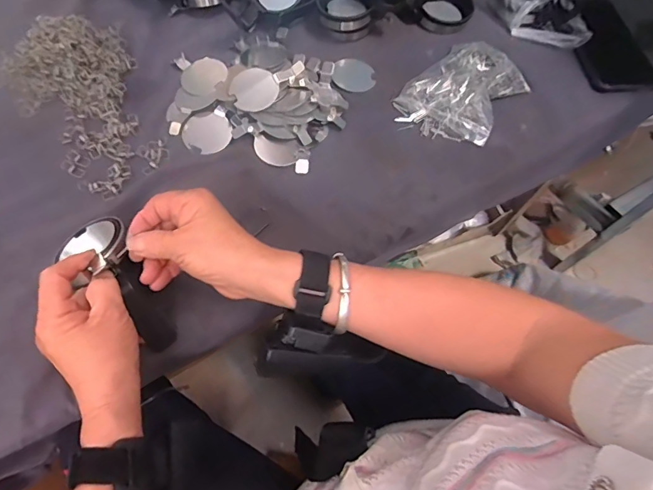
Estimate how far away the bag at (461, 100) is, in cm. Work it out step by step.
Opposite edges: (498, 50), (425, 136)
Physical size ~ 12.8 cm
Apparent size = sqrt((498 - 425)**2 + (136 - 50)**2) = 113 px
Focal length ~ 440 px
Distance from the camera = focal length * physical size / apparent size = 440 * 12.8 / 113 = 49.8 cm
